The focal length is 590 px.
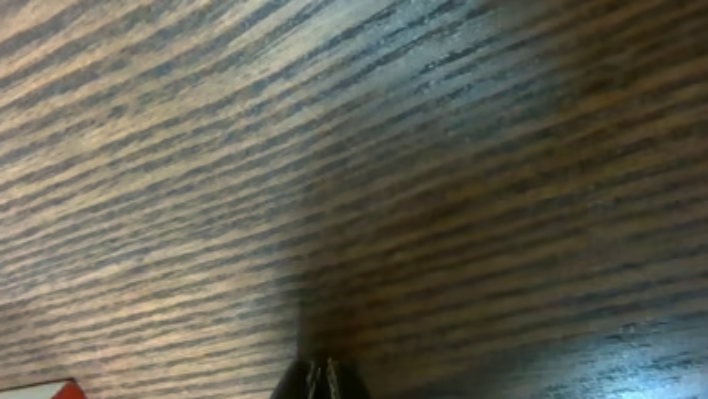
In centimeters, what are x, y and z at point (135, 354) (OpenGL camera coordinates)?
(-4.1, -2.9, -11.0)

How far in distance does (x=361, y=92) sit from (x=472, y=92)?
0.014 meters

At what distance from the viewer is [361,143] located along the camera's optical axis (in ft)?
0.257

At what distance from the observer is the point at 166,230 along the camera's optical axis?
9.5 cm

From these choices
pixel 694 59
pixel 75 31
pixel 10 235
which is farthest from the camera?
pixel 10 235

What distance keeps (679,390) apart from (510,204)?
34mm

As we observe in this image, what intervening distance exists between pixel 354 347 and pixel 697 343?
47 mm

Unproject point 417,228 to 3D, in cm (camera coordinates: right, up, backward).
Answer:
(0.9, -0.4, -8.1)

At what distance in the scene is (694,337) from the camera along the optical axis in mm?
77

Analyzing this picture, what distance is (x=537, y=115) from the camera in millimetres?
71

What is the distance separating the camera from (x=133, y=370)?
4.40 inches

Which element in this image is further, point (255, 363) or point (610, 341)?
point (255, 363)

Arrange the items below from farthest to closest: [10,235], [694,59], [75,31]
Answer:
[10,235]
[75,31]
[694,59]

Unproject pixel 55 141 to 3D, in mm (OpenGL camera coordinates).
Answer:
(-49, 10, -94)

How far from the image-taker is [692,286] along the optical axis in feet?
0.243

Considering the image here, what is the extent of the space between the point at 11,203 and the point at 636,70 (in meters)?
0.101

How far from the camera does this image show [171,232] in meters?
0.094

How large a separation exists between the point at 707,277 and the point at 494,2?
0.137ft

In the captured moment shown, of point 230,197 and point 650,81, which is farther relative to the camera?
point 230,197

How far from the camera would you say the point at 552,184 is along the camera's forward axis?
7.4 cm

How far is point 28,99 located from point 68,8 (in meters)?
0.018

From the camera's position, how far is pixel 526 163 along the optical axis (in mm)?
73

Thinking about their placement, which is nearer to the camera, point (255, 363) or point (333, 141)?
point (333, 141)
